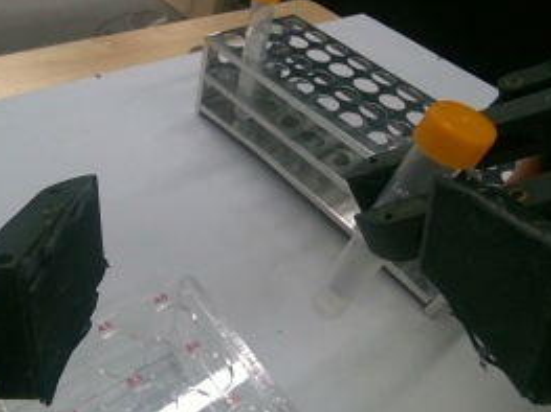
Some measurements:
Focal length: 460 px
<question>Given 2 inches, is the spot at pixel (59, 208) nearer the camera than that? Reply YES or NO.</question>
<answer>NO</answer>
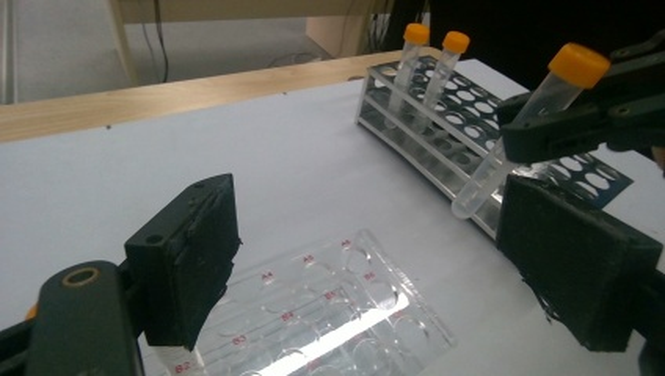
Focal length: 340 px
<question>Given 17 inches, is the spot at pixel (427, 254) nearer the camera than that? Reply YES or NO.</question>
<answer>YES</answer>
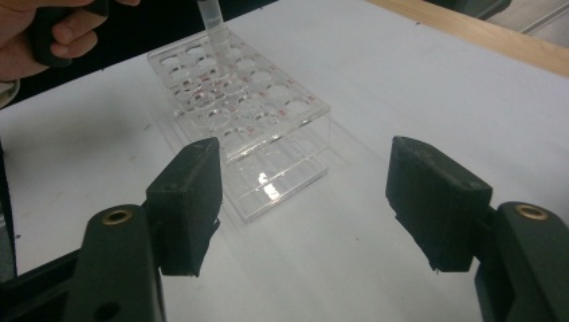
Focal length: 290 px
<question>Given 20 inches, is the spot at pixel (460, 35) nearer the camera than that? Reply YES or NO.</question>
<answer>YES</answer>
